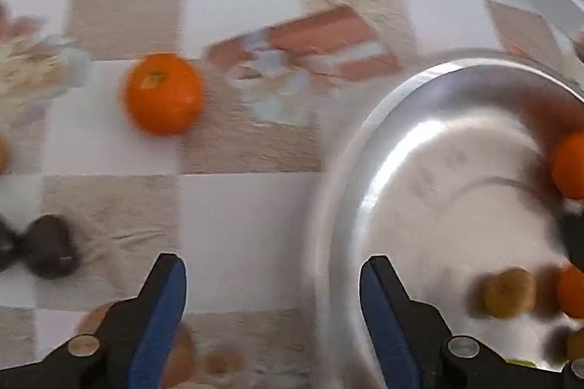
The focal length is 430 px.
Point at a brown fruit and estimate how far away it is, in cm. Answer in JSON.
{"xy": [512, 291], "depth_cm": 17.1}
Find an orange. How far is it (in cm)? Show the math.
Location: (165, 85)
Edges: (163, 53), (163, 135)
Span in pixels = 135 - 53 = 82 px
True span: about 3.6 cm
Depth = focal length * true span / span in pixels = 430 * 3.6 / 82 = 18.9 cm
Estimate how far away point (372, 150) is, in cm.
18.5
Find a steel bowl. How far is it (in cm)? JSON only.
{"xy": [442, 183], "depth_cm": 20.6}
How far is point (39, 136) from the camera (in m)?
0.188
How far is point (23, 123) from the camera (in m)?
0.189
